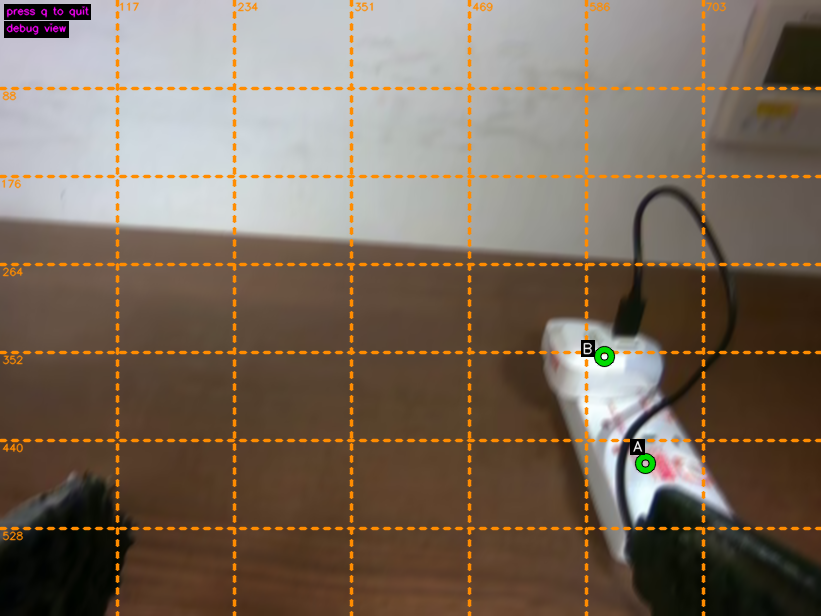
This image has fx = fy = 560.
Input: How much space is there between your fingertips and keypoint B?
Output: 290 millimetres.
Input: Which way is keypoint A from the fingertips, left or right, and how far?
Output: Right by 146 millimetres.
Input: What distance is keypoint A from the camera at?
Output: 310 millimetres.
